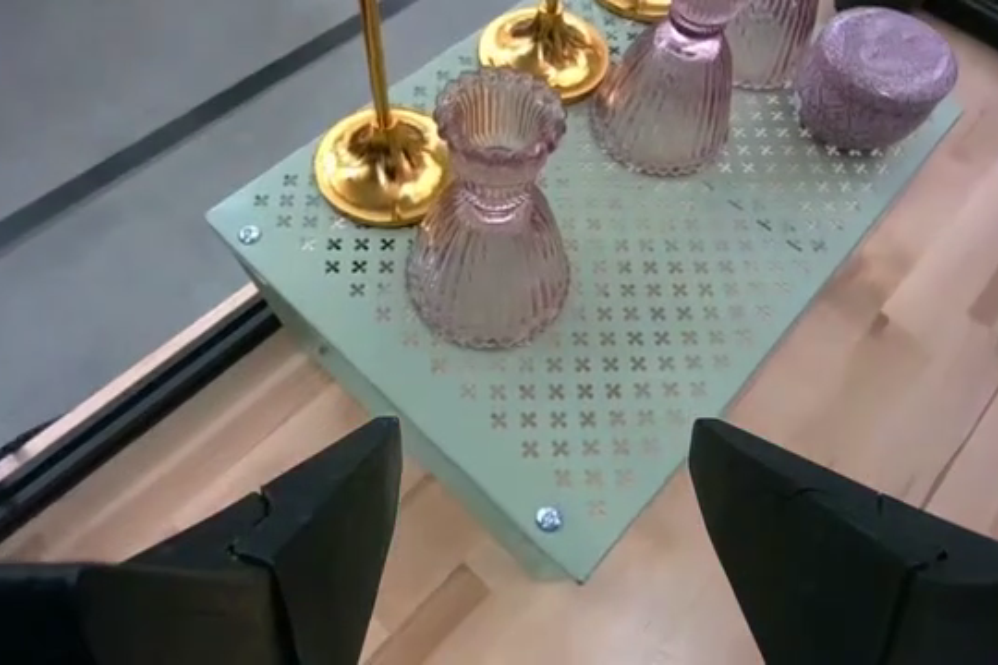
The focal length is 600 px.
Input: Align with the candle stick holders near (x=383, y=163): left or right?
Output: I'm going with left.
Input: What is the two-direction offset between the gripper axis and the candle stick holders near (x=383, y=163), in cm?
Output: Move 5.9 cm to the left and 3.8 cm up.
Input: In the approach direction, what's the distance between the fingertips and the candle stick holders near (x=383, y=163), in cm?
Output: Estimated 17.1 cm.
